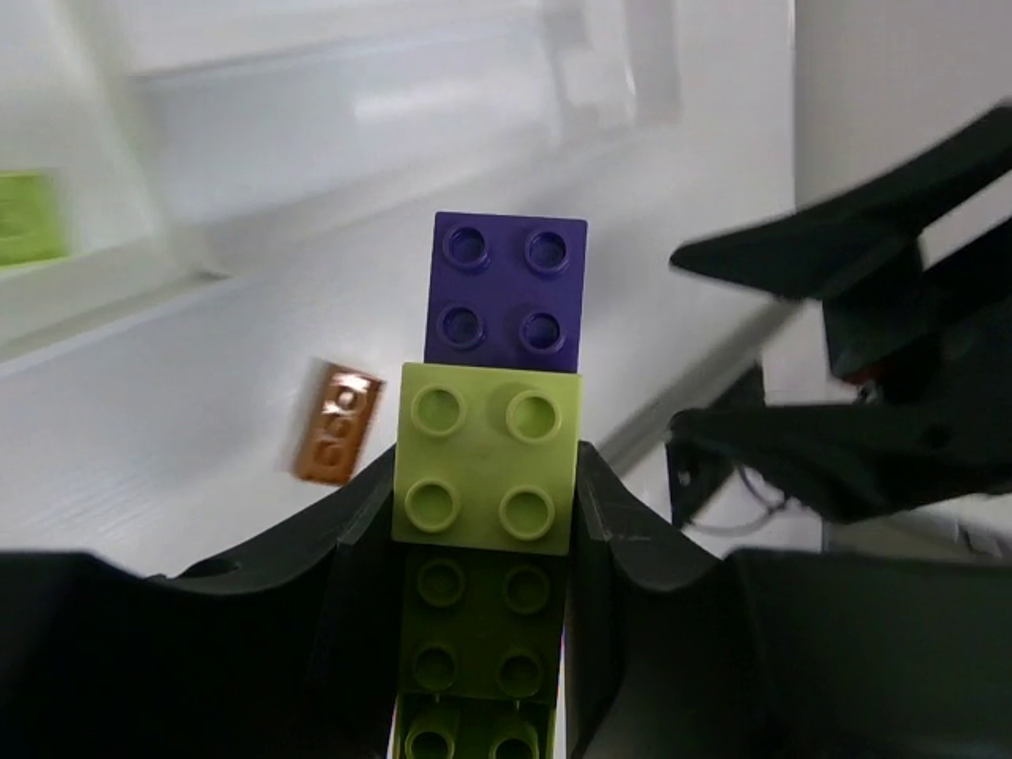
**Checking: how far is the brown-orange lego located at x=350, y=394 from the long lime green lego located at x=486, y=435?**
The distance from the brown-orange lego located at x=350, y=394 to the long lime green lego located at x=486, y=435 is 0.248 m.

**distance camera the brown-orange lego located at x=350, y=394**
From where the picture was taken, the brown-orange lego located at x=350, y=394 is about 0.342 m away.

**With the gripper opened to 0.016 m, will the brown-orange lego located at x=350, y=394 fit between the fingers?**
no

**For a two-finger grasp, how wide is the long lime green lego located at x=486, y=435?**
Width-wise, the long lime green lego located at x=486, y=435 comes in at 0.031 m.

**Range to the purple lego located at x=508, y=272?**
The purple lego located at x=508, y=272 is at a depth of 0.123 m.

